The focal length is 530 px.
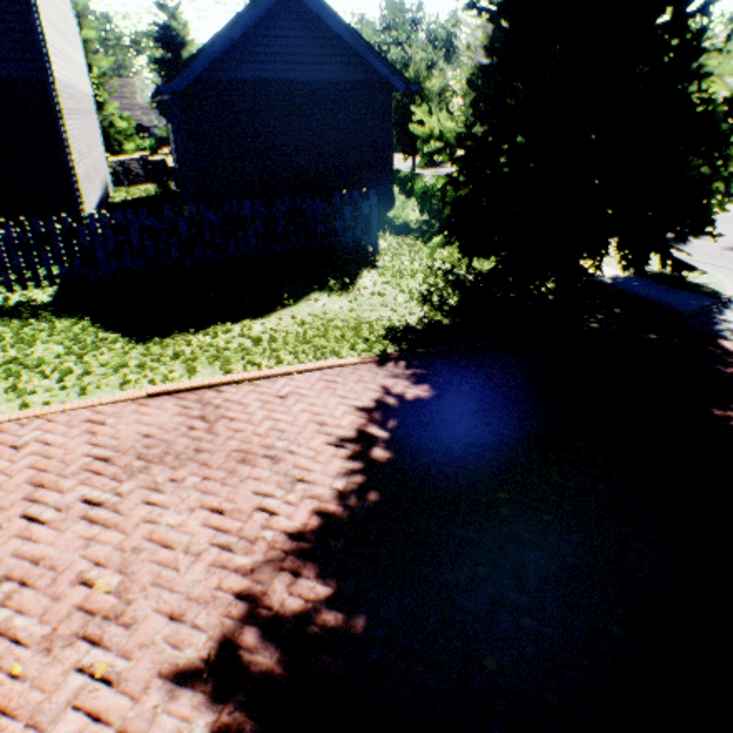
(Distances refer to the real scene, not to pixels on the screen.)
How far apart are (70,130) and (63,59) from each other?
260 cm

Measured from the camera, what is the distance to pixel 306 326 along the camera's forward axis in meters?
9.30

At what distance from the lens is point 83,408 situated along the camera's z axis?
6.61 m

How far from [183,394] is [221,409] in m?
0.67

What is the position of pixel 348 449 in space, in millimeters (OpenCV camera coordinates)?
(-175, 857, 5881)

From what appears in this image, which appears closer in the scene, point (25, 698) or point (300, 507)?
point (25, 698)

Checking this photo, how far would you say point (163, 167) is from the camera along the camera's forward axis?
25.2 m

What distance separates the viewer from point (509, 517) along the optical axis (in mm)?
4921

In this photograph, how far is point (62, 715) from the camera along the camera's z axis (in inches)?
136

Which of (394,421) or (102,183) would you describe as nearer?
(394,421)

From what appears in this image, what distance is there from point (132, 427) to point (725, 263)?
1537 cm

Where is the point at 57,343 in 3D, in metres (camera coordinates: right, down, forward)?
(-4.52, -0.40, 8.33)

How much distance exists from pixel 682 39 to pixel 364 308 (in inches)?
271

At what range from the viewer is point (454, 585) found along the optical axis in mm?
4230

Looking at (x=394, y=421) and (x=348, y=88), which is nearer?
(x=394, y=421)

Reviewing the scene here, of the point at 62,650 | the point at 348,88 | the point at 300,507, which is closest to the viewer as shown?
the point at 62,650

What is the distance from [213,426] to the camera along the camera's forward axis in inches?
247

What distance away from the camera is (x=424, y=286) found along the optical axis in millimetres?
11003

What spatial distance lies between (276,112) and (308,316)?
6070mm

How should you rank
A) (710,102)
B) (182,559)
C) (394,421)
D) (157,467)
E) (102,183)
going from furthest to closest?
(102,183) → (710,102) → (394,421) → (157,467) → (182,559)

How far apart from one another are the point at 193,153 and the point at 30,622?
1088 cm

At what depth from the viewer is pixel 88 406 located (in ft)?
21.7

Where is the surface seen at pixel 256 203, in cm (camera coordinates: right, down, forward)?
(-216, -327, 1049)
